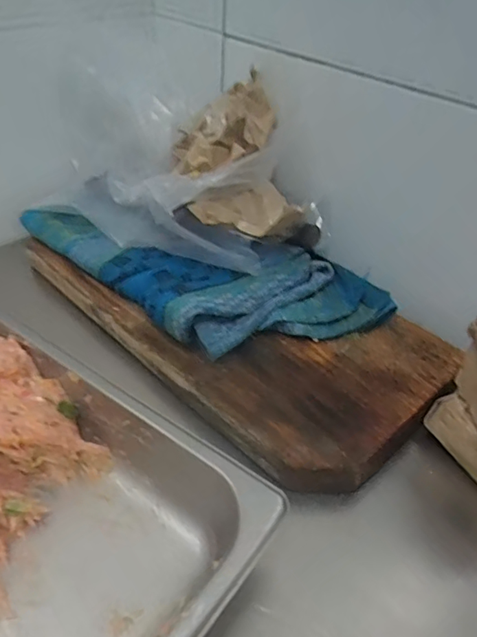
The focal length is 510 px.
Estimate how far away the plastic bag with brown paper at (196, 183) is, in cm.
55.4
